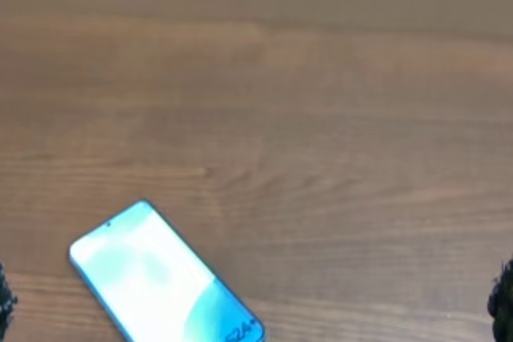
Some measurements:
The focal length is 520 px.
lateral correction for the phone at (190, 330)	left
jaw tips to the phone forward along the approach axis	17.8cm
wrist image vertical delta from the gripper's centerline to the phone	down by 22.7cm
